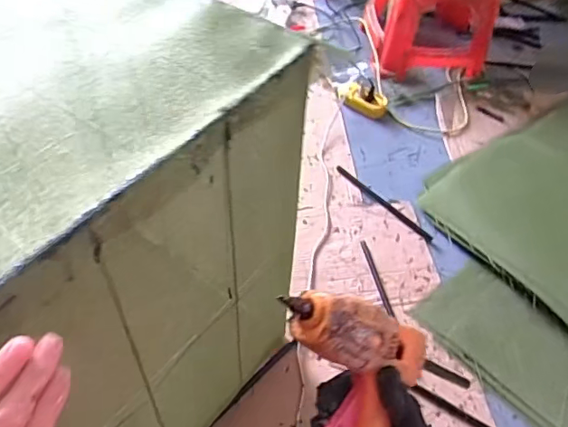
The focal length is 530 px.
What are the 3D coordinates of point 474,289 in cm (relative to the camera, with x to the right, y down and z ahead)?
(35.1, 13.9, 97.7)

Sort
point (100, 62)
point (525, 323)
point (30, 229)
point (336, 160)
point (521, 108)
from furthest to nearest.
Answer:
point (521, 108)
point (336, 160)
point (525, 323)
point (100, 62)
point (30, 229)

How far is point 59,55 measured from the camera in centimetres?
46.6

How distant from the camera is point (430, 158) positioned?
1.22m

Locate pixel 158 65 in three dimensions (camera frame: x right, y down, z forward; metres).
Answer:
(-0.110, -0.130, 0.467)

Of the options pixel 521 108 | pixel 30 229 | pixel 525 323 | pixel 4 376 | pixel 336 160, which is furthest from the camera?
pixel 521 108

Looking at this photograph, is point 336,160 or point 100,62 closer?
point 100,62

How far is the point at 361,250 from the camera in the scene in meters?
1.04

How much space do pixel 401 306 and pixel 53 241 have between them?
75.0 centimetres

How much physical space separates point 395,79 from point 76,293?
1.18 metres

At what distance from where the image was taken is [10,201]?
358mm

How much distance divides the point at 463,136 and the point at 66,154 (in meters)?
1.08

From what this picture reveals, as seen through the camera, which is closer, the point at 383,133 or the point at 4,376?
the point at 4,376

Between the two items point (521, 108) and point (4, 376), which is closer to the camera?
point (4, 376)

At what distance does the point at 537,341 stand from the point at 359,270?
1.085 ft

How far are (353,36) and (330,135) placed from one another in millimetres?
455

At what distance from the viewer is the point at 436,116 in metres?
1.32

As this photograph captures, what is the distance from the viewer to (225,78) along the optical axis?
45.5 cm

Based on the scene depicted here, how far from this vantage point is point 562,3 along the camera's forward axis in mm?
1755

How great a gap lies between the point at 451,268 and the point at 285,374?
0.39m

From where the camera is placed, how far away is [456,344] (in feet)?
3.04

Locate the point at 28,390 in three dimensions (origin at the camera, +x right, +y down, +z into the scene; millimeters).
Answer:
(-142, 98, 295)

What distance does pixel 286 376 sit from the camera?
86.4 centimetres
